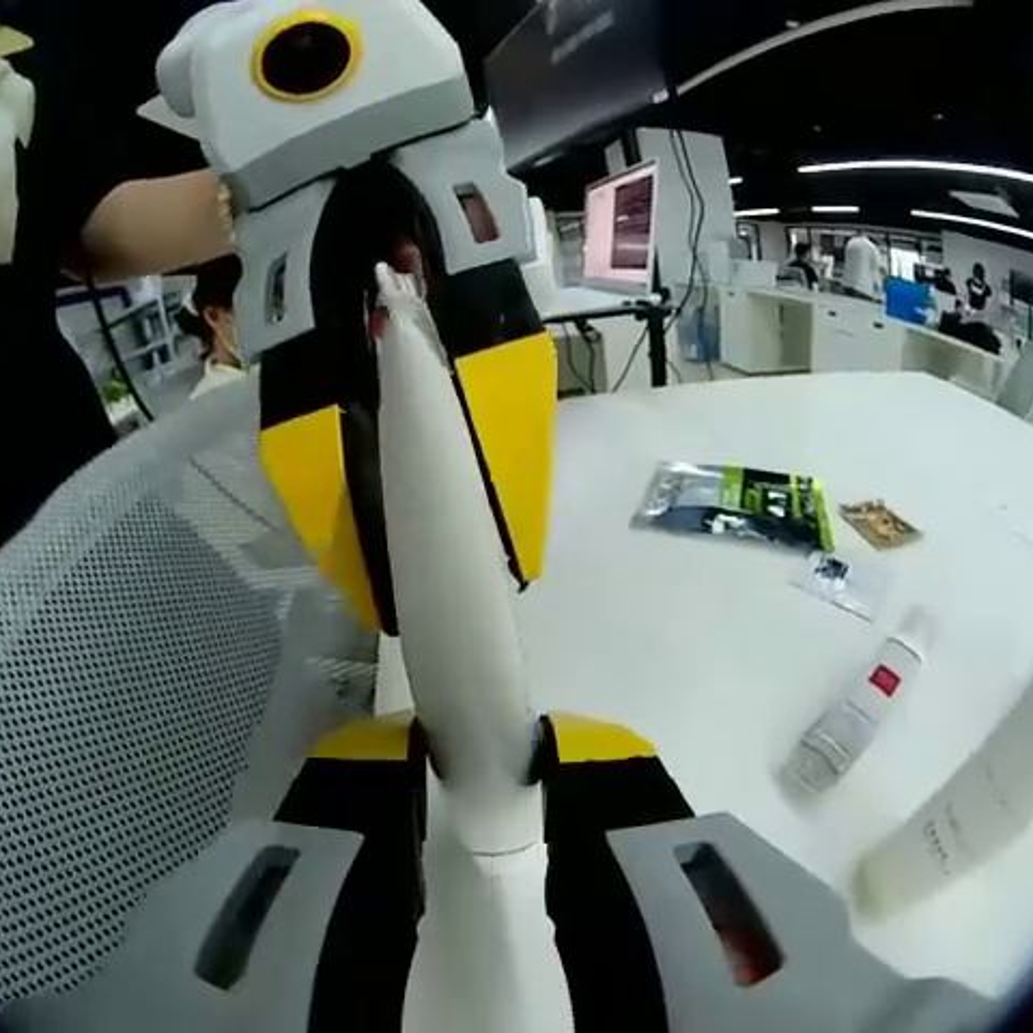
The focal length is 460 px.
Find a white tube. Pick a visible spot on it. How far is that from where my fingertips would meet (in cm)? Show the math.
Where the fingertips would meet: at (522, 702), depth ≈ 12.8 cm
White tube: at (450, 575), depth ≈ 8.4 cm
Forward = object depth - fingertip depth = 8.4 - 12.8 = -4.4 cm
Right of the fingertips ≈ -1.7 cm
Down from the fingertips ≈ -4.4 cm
Straight-line distance = √(forward² + right² + down²) = √((-4.4)² + (-1.7)² + (-4.4)²) = 6.5 cm
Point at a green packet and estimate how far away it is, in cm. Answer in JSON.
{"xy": [694, 500], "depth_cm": 34.4}
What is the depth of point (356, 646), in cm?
27.0
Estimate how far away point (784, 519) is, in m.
0.299
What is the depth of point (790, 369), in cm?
304.4
